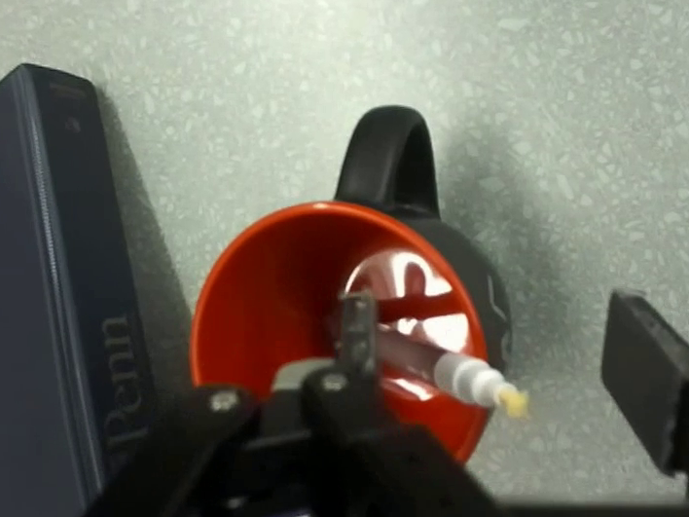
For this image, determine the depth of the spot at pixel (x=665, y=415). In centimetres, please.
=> 13.6 cm
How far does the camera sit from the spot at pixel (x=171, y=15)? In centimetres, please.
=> 31.1 cm
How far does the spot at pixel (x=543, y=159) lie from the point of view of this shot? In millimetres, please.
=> 255 mm
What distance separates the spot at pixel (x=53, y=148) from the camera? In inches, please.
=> 11.6 in
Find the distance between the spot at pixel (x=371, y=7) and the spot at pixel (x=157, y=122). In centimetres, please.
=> 11.0 cm
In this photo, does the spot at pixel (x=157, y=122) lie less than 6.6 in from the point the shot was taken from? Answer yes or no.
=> no
